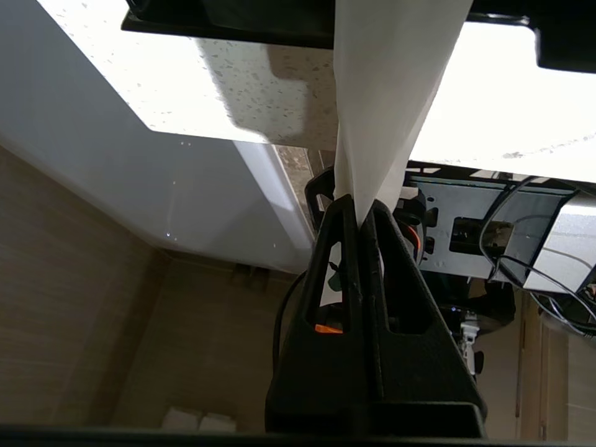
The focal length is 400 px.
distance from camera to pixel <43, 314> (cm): 132
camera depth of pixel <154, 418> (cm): 164
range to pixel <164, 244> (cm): 156
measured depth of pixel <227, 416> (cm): 158
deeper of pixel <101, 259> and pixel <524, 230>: pixel <101, 259>
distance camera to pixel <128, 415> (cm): 166
